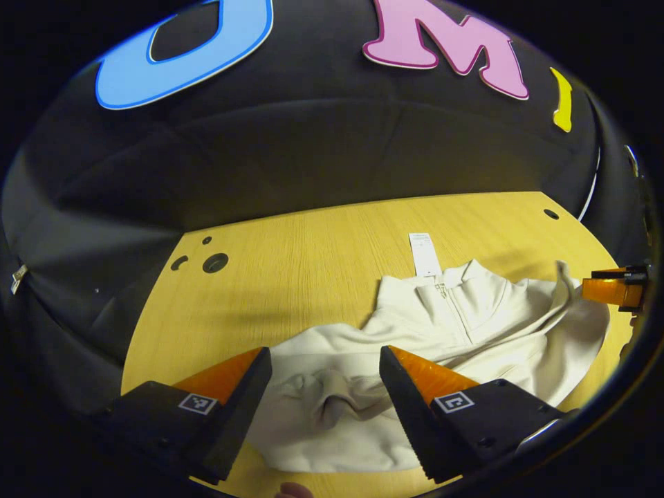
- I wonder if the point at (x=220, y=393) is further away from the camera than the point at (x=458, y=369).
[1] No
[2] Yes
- 1
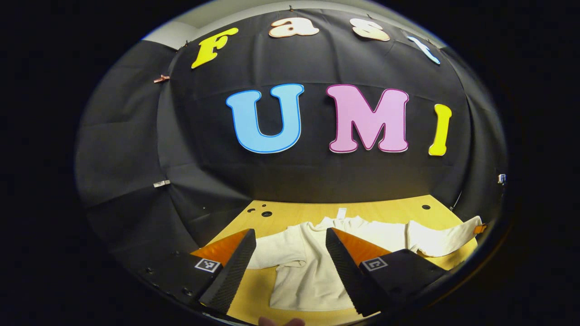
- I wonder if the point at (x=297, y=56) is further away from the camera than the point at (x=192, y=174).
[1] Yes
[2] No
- 2
